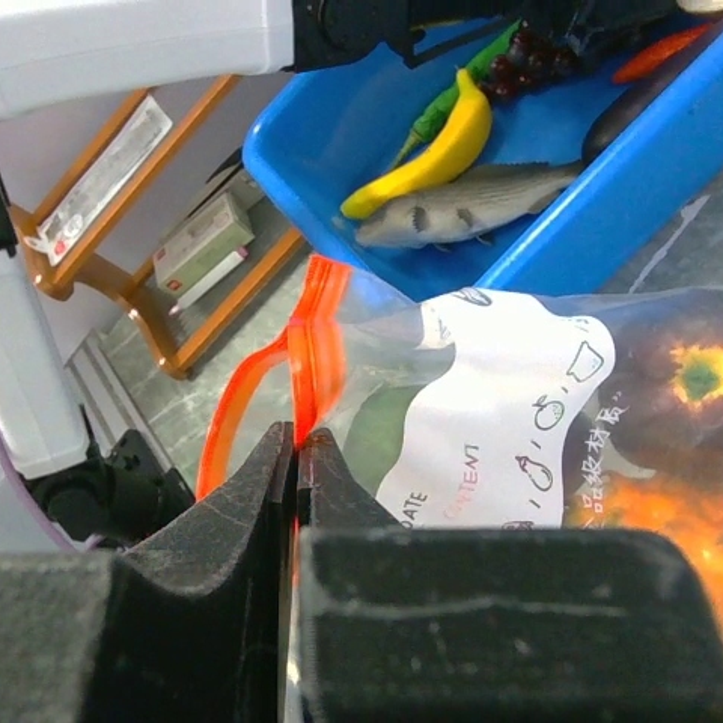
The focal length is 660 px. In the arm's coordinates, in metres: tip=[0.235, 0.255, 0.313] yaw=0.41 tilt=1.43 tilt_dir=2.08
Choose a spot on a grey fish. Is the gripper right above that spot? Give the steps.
Grey fish: pixel (503, 192)
Going straight down, the gripper lands at: (622, 616)
Gap right in the image ≈ -0.014 m
Gap up in the image ≈ 0.303 m
Image right, in the arm's axes = (cos(yaw), sin(yaw)) = (cos(0.41), sin(0.41)) = (0.917, 0.399)
Image up, in the arm's axes = (-sin(yaw), cos(yaw)) = (-0.399, 0.917)
Move = gap right × image right + gap up × image up = -0.014 × (0.917, 0.399) + 0.303 × (-0.399, 0.917) = (-0.134, 0.272) m
New position = tip + move = (0.235, 0.255) + (-0.134, 0.272) = (0.101, 0.527) m
Length of the move = √((-0.134)² + 0.272²) = 0.303 m
Lined up (within 0.02 m)? 0.303 ≥ 0.02, so no
